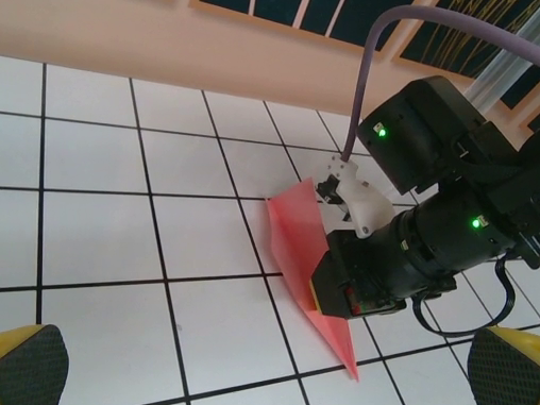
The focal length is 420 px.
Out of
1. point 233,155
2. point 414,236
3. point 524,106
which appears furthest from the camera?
point 524,106

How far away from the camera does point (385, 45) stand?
65.8cm

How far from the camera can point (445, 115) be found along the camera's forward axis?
0.265 meters

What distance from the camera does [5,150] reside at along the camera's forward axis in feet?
1.264

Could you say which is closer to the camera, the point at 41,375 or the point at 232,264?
the point at 41,375

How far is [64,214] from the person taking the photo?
0.369 m

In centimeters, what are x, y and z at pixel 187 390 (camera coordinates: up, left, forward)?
(-14.2, 6.2, 31.7)

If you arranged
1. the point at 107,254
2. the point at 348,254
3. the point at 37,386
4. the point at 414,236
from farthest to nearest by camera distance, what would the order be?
1. the point at 107,254
2. the point at 348,254
3. the point at 414,236
4. the point at 37,386

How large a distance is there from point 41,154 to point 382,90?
1.824 feet

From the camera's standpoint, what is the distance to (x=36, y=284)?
1.050 ft

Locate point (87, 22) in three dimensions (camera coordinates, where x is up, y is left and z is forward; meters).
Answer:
(0.212, 0.215, 0.485)

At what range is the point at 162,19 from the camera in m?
0.512

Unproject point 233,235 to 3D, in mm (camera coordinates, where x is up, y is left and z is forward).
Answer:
(-34, 38, 438)

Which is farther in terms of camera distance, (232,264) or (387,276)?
(232,264)

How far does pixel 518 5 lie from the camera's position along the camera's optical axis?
0.686 metres

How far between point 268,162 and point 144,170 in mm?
167

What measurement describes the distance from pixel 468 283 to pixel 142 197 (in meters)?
0.425

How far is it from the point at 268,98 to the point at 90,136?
0.307 meters

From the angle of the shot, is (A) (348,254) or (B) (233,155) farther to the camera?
(B) (233,155)

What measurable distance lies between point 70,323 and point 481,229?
0.293 meters

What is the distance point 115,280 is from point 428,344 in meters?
0.328

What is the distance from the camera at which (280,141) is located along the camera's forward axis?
585 mm

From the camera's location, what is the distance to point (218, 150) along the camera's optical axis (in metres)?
0.517
